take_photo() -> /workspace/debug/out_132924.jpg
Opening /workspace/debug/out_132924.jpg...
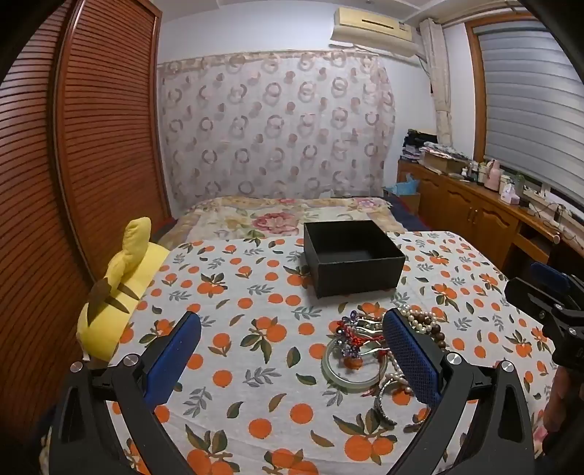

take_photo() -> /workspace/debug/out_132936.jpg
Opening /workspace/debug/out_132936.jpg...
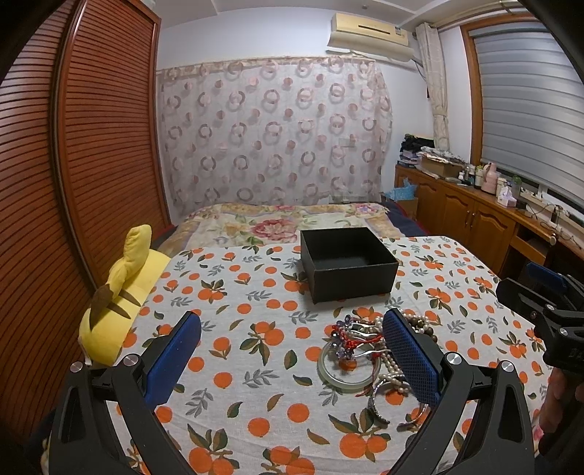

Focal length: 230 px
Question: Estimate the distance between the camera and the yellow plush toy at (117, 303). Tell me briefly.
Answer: Roughly 0.41 m.

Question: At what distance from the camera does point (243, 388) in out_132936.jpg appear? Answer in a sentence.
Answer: I'd say 0.20 m.

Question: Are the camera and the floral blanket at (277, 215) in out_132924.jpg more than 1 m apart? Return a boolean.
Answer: true

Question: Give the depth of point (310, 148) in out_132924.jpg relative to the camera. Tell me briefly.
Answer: Approximately 2.00 m.

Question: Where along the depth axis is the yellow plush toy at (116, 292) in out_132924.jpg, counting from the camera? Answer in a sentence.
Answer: It's 0.41 m away.

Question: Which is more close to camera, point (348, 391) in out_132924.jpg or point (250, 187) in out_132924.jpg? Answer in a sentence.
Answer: It looks like point (348, 391) in out_132924.jpg is nearer.

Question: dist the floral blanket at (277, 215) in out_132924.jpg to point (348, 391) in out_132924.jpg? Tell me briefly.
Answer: Straight line: 1.18 m.

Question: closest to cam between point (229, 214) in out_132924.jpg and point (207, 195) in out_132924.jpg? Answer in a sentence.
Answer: Point (229, 214) in out_132924.jpg is the nearer one.

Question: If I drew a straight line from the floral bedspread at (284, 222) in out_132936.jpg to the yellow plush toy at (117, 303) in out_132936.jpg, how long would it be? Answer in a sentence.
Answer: The distance is about 1.02 m.

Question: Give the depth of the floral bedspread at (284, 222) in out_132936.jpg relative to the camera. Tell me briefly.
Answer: 1.31 m, roughly.

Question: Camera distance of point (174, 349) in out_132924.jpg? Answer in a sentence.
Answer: It's about 0.07 m away.

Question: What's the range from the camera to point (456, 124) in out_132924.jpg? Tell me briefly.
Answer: Somewhere near 1.48 m.

